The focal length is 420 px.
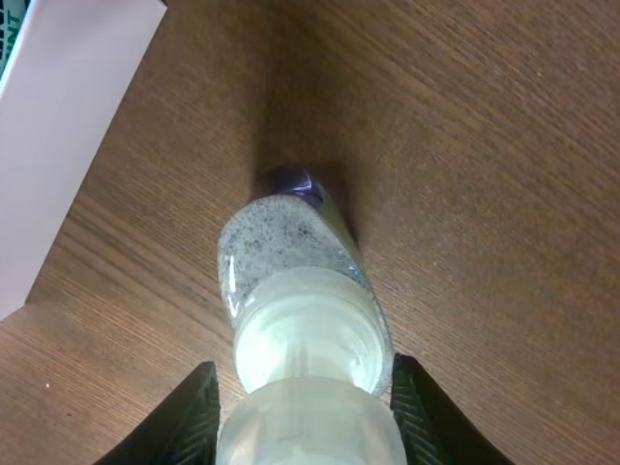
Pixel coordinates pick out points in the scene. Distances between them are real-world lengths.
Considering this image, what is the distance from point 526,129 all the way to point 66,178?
0.234 m

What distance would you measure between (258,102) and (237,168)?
36mm

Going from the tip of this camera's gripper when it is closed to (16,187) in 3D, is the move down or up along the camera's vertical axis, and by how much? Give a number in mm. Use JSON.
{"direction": "up", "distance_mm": 52}

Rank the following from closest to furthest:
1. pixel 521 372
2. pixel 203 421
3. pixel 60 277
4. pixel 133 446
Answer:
pixel 133 446 → pixel 203 421 → pixel 60 277 → pixel 521 372

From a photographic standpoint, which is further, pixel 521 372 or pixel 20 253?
pixel 521 372

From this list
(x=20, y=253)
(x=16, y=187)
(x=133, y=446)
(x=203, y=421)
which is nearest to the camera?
(x=133, y=446)

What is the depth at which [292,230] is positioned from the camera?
126mm

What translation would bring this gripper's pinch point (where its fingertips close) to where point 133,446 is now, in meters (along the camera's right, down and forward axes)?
(-0.020, -0.004, -0.036)

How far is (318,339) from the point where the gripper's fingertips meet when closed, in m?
0.013

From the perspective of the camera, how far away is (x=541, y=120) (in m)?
0.221

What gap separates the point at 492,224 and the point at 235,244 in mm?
162

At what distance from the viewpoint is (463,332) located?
0.251 meters

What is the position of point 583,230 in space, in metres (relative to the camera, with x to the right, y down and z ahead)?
(0.150, -0.001, 0.237)

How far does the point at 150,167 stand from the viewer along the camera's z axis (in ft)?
0.727

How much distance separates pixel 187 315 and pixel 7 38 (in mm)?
166

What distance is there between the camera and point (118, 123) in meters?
0.214

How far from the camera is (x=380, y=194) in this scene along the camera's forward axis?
22.9 cm

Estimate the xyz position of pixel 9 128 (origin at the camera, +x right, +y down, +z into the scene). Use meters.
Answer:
(-0.101, -0.035, 0.135)

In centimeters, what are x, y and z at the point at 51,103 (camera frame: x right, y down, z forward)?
(-9.7, -4.8, 15.0)

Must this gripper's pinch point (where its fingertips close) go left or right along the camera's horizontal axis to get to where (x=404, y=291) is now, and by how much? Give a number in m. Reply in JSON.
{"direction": "right", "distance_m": 0.059}

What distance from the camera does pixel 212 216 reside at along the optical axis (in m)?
0.229

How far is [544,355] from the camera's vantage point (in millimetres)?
257

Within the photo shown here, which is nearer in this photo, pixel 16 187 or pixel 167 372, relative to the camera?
pixel 16 187

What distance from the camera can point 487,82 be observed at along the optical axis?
21.5 cm

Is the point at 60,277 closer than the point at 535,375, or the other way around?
the point at 60,277

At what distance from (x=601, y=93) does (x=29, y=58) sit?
0.831ft

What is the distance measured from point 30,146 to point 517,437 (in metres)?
0.312
